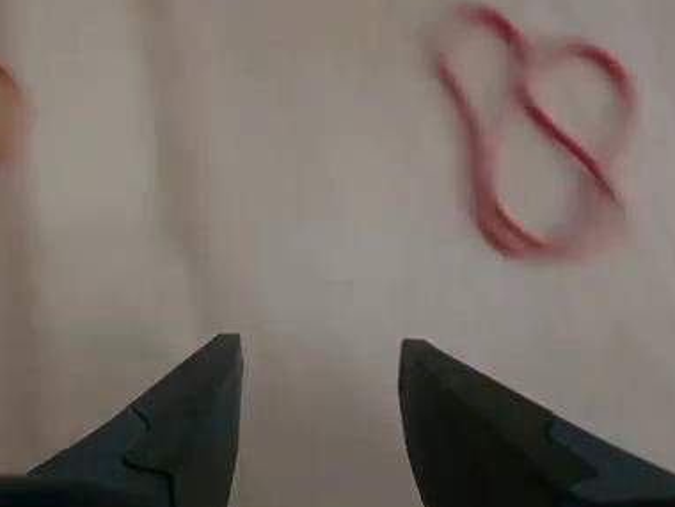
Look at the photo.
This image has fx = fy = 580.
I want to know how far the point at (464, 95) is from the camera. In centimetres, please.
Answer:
about 17.2 centimetres
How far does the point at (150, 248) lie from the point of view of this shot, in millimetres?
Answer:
about 152 millimetres
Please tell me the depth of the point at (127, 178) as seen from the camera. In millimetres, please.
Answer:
about 156 millimetres
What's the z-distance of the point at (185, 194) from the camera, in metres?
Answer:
about 0.157 metres
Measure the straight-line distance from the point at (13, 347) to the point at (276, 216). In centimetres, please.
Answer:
about 7.8 centimetres
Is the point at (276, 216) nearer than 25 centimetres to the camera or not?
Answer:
yes
